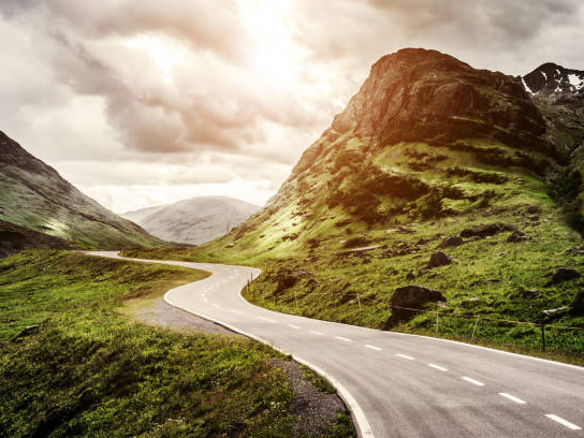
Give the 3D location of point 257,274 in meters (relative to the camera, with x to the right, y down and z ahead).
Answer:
(-6.69, 10.61, 64.80)

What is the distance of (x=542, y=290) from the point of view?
21.2 m

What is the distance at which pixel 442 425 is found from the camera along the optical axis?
794cm

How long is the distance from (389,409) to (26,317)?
3789 centimetres

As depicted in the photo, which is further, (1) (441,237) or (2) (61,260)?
(2) (61,260)

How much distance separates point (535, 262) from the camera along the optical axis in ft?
91.1

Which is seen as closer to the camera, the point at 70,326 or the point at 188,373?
the point at 188,373

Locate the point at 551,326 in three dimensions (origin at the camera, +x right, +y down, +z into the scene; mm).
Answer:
(12423, 5186, 16267)

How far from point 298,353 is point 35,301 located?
4278 cm

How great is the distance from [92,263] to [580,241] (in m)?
75.8

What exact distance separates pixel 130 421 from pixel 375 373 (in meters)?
9.17

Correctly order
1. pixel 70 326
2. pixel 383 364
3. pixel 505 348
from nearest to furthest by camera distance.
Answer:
pixel 383 364 → pixel 505 348 → pixel 70 326

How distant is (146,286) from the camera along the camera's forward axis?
153 ft

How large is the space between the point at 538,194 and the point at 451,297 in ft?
223

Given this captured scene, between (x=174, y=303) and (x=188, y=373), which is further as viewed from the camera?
(x=174, y=303)

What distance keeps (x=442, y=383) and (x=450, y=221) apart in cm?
6907

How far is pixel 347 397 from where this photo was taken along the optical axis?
386 inches

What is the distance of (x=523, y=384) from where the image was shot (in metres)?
10.6

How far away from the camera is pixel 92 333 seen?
21285 mm

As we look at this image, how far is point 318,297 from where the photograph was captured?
106 feet

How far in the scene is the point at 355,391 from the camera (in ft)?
34.2

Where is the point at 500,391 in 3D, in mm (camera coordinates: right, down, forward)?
(6179, 5111, 10046)

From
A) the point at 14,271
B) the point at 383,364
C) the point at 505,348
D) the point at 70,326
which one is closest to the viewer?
the point at 383,364
